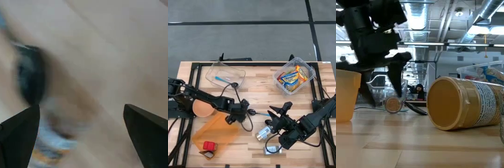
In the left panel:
up/down in my cam frame to face the blurred small jar located at (55, 135) down
How far left or right of the fingertips is the blurred small jar located at (55, 135)? 2.5 centimeters left
How far forward until the jaws are level with the blurred small jar located at (55, 135)? 2.9 centimeters
